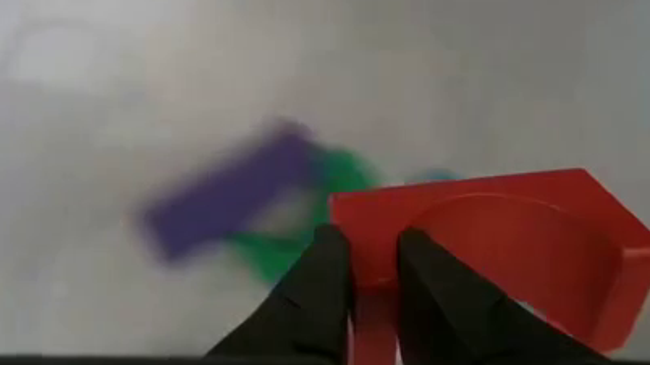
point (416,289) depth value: 8.4 cm
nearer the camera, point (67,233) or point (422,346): Point (422,346)
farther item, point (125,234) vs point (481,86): Point (481,86)
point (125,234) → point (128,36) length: 7.8 cm
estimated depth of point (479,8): 27.7 cm
